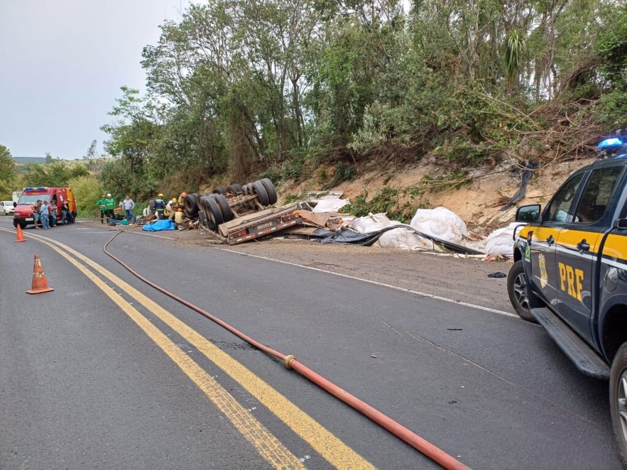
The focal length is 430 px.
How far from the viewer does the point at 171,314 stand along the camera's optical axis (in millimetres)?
5672

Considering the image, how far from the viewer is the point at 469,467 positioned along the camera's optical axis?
2465 mm

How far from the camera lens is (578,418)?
2.96m

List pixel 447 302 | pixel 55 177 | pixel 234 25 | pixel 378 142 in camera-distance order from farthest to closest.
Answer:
pixel 55 177 > pixel 234 25 > pixel 378 142 > pixel 447 302

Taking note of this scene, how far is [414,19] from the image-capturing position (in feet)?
53.7

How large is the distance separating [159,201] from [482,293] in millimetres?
19964

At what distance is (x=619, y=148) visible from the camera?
3.57 meters

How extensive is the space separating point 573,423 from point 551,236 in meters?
1.68

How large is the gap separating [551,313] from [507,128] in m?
10.5

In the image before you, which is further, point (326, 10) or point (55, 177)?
point (55, 177)

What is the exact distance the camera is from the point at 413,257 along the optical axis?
1052cm

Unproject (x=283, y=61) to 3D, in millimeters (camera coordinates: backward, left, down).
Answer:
(-24312, 1704, -9760)

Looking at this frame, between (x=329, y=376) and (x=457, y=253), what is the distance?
8.12m

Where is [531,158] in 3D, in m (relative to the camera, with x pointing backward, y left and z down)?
(-13.27, -6.70, -2.36)

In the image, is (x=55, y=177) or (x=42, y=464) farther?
(x=55, y=177)

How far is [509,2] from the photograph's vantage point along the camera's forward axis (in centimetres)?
1620

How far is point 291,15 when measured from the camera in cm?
2394

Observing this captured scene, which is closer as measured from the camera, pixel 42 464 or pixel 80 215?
pixel 42 464

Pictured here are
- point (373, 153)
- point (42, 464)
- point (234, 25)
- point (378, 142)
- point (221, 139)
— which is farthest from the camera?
point (221, 139)

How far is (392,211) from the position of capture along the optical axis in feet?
52.3

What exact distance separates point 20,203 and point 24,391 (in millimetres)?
25963

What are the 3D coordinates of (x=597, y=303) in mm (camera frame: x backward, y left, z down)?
(-2910, -1910, 459)

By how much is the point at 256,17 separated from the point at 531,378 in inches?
966
